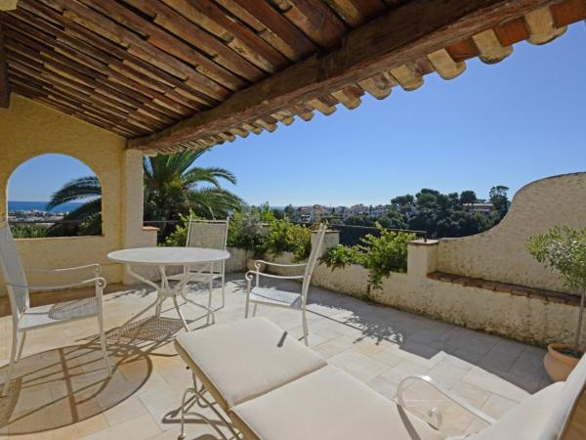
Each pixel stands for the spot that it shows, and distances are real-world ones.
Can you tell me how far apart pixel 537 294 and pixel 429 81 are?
242 centimetres

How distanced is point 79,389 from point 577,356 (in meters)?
3.57

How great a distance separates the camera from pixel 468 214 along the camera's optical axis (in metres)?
4.62

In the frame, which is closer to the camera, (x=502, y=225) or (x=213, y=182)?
(x=502, y=225)

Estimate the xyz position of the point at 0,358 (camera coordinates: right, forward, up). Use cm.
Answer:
(-233, 237, -110)

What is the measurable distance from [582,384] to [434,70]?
1911 millimetres

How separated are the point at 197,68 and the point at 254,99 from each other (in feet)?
1.66

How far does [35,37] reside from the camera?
8.02 ft

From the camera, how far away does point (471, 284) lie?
10.8 ft

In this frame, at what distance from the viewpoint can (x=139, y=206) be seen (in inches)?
185

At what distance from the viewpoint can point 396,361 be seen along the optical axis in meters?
2.48

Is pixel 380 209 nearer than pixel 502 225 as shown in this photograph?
No

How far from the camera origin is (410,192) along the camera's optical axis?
5.72 meters

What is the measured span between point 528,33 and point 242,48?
1.63m

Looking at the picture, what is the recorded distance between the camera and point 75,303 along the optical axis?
2285mm

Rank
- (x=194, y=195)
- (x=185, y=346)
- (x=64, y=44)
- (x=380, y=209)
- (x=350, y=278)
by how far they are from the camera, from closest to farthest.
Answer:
(x=185, y=346)
(x=64, y=44)
(x=350, y=278)
(x=380, y=209)
(x=194, y=195)

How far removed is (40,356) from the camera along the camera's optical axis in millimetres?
2402

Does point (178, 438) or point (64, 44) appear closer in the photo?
point (178, 438)

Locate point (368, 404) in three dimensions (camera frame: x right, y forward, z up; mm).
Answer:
(291, 1144, -709)

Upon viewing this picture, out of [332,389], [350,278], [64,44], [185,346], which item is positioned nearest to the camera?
[332,389]

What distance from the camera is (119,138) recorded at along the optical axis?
4598 mm

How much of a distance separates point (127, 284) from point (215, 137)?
2686 millimetres

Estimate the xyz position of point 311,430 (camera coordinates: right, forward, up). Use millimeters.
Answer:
(61, 998, -707)
